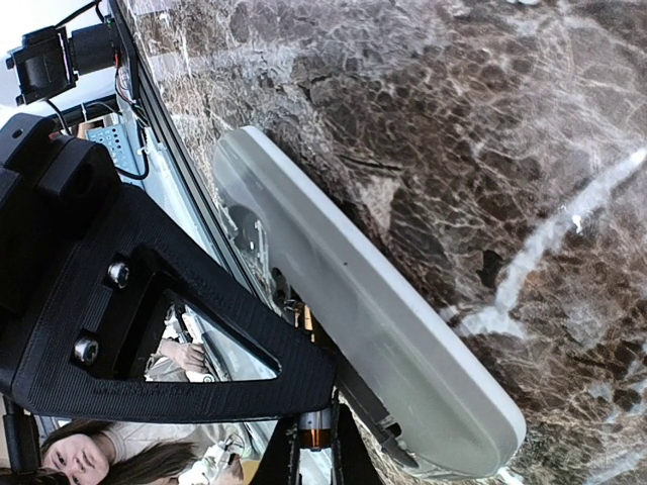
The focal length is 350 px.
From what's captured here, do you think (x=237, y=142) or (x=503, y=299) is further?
(x=237, y=142)

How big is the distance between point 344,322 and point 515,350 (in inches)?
1.69

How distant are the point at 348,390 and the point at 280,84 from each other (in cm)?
9.6

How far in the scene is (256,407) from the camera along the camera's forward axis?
0.255 feet

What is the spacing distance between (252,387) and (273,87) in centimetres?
9.1

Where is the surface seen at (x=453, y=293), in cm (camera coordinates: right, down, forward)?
(3.2, 1.2, 7.5)

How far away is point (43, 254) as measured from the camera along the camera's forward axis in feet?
0.222

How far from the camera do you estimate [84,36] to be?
30.0 cm

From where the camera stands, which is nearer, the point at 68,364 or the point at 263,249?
the point at 68,364

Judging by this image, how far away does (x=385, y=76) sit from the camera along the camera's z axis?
6.7 cm

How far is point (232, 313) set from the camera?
0.291ft

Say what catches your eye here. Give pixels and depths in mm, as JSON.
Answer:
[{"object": "copper-tinted battery", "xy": [313, 428], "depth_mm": 83}, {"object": "remote control", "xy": [367, 406], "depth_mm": 88}]

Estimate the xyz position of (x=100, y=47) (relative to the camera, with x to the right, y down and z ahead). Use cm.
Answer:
(-25.9, -23.6, 31.8)

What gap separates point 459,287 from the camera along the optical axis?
0.238 ft

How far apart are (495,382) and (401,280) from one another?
33mm

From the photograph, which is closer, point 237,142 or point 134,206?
point 134,206

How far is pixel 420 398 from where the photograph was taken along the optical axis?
7.2 centimetres

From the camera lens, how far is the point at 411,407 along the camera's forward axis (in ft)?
0.246
